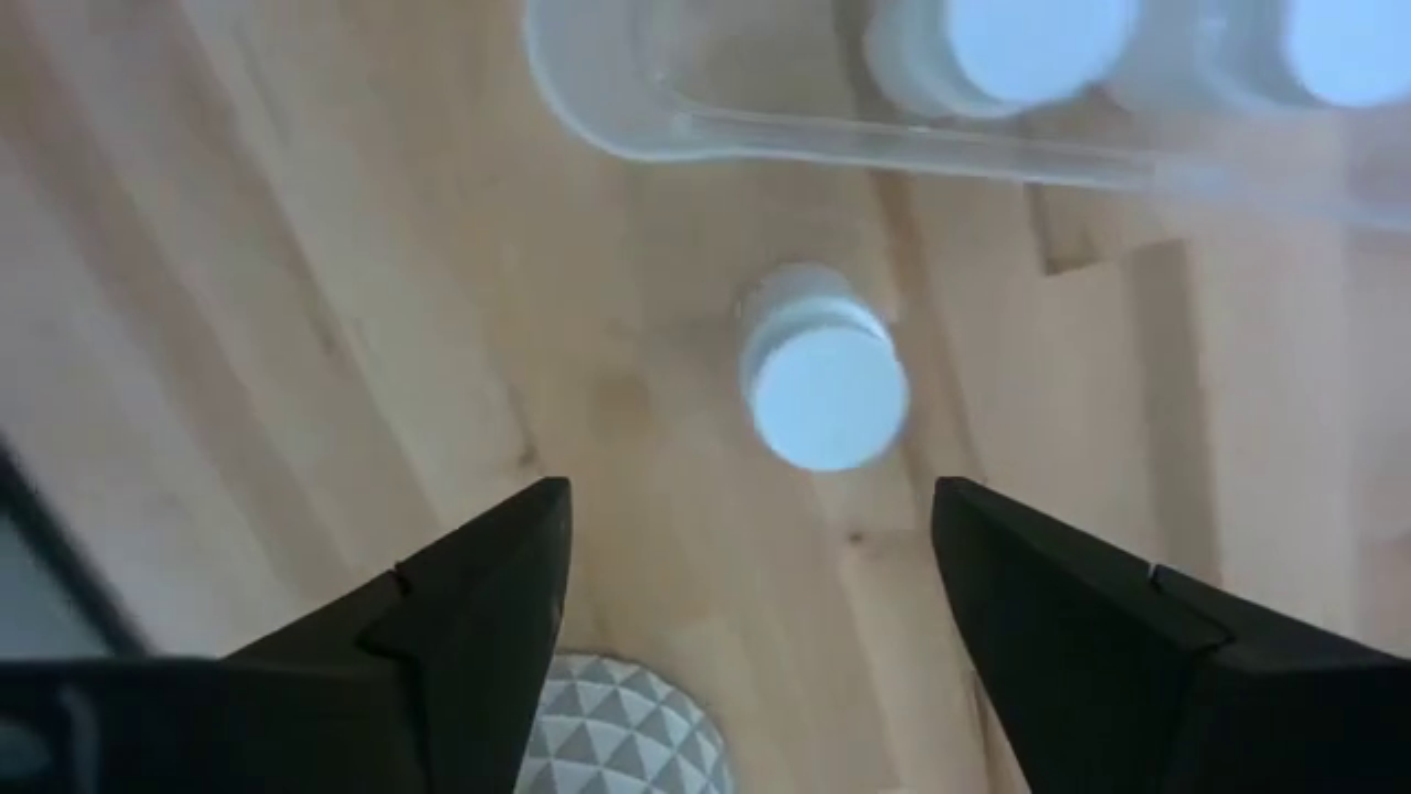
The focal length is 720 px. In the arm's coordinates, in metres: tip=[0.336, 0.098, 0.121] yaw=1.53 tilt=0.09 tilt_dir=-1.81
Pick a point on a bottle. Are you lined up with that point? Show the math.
Bottle: at (827, 393)
Going straight down, the gripper lands at: (770, 373)
Gap right in the image ≈ 0.014 m
Gap up in the image ≈ -0.004 m
Image right, in the arm's axes = (cos(yaw), sin(yaw)) = (cos(1.53), sin(1.53)) = (0.041, 0.999)
Image up, in the arm's axes = (-sin(yaw), cos(yaw)) = (-0.999, 0.041)
Move = gap right × image right + gap up × image up = 0.014 × (0.041, 0.999) + (-0.004) × (-0.999, 0.041) = (0.005, 0.014) m
Goal = tip + move = (0.336, 0.098) + (0.005, 0.014) = (0.341, 0.112) m
Distance to move = √(0.005² + 0.014²) = 0.015 m
Lined up (within 0.02 m)? 0.015 < 0.02, so yes
